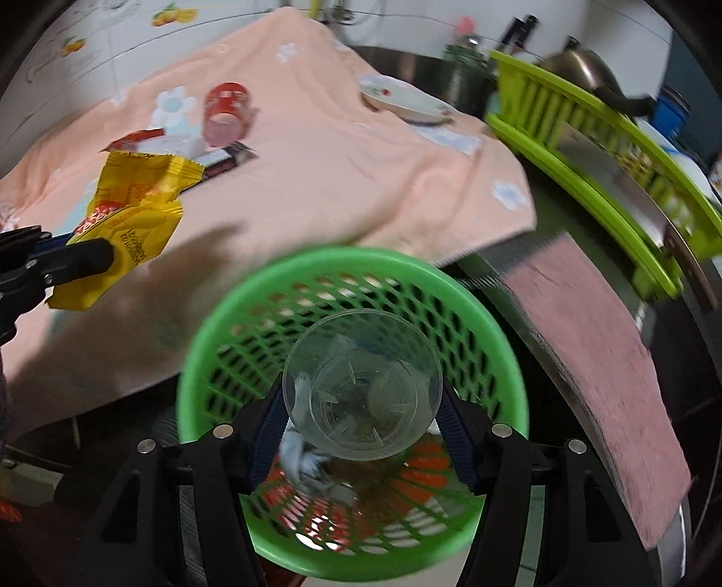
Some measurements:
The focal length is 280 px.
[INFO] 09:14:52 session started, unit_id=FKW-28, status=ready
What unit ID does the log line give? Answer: The unit ID is FKW-28.
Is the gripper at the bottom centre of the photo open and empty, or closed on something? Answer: It is closed on a clear plastic cup.
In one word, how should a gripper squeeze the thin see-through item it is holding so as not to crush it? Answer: Gently
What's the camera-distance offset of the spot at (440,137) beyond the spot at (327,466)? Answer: The spot at (440,137) is farther by 0.093 meters.
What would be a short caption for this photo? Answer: Tidying up in a kitchen
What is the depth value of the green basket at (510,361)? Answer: The green basket at (510,361) sits about 0.203 meters away.
